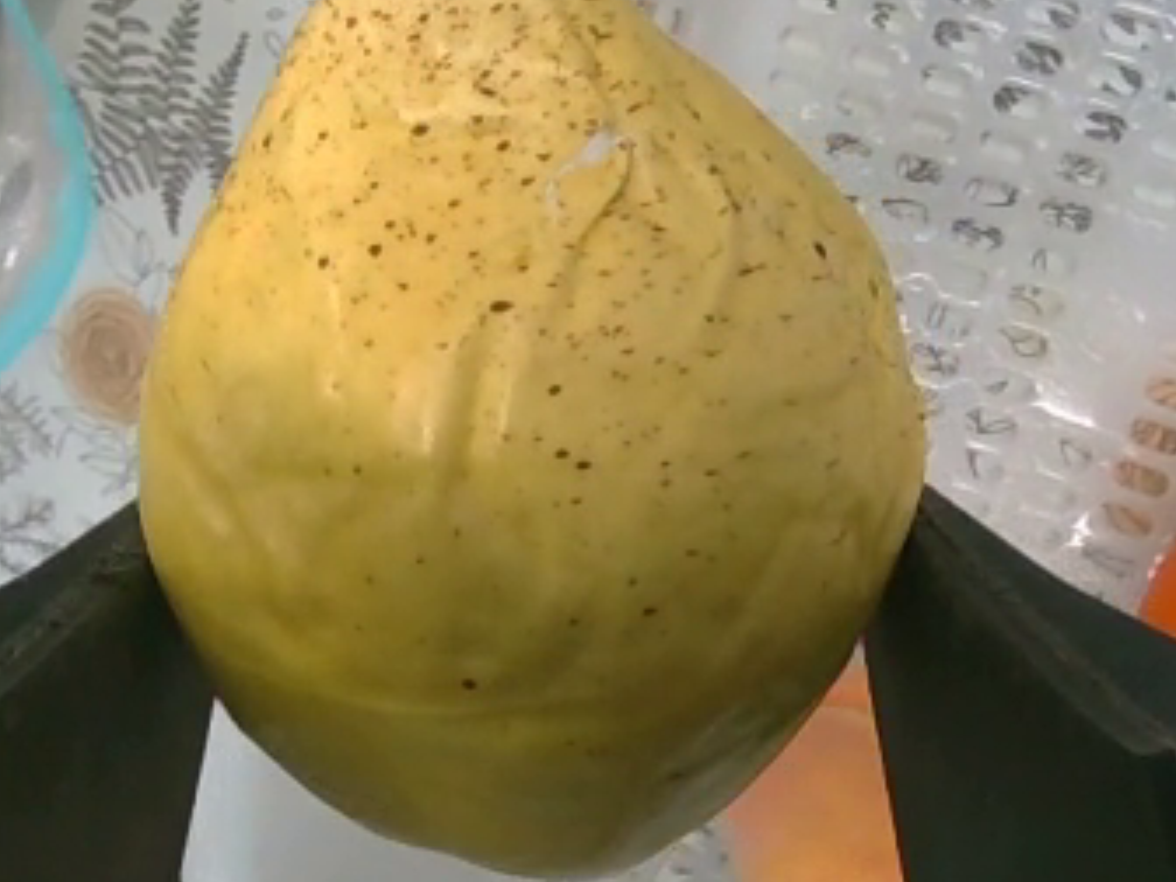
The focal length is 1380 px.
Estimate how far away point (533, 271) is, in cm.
9.8
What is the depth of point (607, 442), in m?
0.099
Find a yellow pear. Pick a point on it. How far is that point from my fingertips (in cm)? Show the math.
Where the fingertips would meet: pixel (548, 507), depth ≈ 14.9 cm
Yellow pear: pixel (533, 421), depth ≈ 9.8 cm
Forward = object depth - fingertip depth = 9.8 - 14.9 = -5.1 cm
Right of the fingertips ≈ -0.1 cm
Down from the fingertips ≈ -1.3 cm
Total distance = √(forward² + right² + down²) = √((-5.1)² + (-0.1)² + (-1.3)²) = 5.3 cm
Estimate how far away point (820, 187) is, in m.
0.116
